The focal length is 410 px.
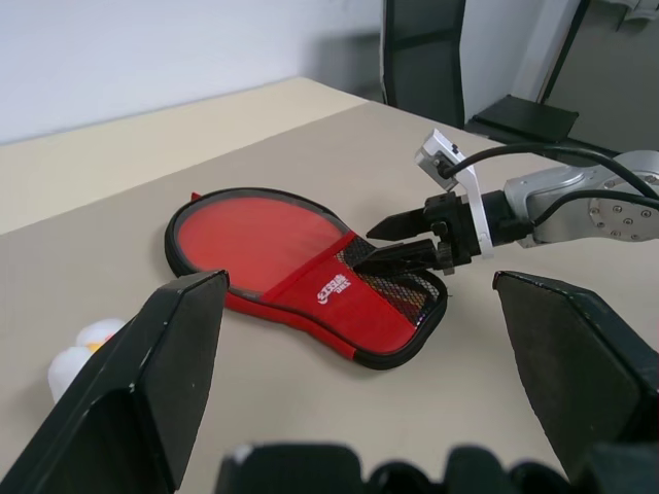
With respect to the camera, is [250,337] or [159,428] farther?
[250,337]

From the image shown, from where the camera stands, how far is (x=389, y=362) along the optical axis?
299 millimetres

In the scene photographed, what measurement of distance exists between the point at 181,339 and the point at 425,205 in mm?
299

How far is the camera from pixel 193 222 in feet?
1.35

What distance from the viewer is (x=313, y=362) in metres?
0.31

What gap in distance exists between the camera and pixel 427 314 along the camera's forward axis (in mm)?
330

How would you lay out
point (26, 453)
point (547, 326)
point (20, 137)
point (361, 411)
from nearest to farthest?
1. point (26, 453)
2. point (547, 326)
3. point (361, 411)
4. point (20, 137)

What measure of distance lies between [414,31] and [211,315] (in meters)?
1.01

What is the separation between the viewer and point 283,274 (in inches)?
14.40

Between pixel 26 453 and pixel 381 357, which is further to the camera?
pixel 381 357

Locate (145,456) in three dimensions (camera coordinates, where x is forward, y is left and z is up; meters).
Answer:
(0.064, 0.029, -0.033)

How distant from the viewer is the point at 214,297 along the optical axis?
9.4cm

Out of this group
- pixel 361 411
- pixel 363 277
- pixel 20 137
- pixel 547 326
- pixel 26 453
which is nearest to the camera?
pixel 26 453

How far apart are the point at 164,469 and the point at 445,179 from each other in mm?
294

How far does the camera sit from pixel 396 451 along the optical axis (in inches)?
10.24

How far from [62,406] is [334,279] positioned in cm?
29.3

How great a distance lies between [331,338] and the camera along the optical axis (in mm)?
309

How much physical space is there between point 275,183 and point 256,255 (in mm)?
168

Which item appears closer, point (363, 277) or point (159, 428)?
point (159, 428)

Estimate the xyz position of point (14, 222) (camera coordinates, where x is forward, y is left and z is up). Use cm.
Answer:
(40.1, 31.3, 2.7)

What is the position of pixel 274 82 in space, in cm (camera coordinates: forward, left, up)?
(91.0, 12.4, 37.4)

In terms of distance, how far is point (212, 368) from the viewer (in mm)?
91

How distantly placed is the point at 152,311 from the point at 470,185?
0.28 meters
